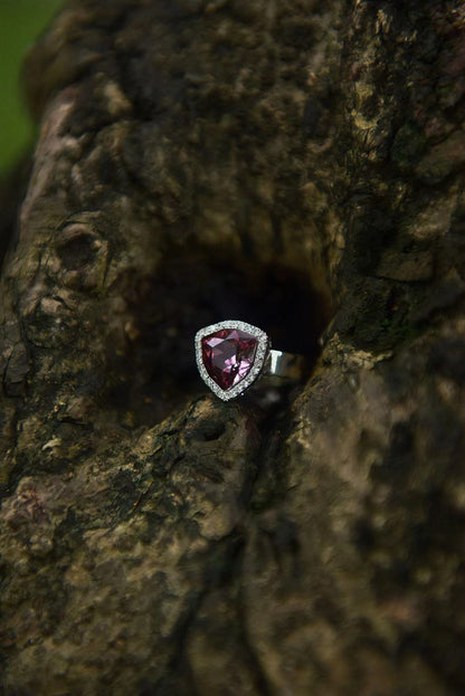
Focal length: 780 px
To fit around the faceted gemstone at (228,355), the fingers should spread 10 millimeters.
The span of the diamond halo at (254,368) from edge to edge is 14 millimeters.
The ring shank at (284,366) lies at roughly 137 millimeters from the camera.
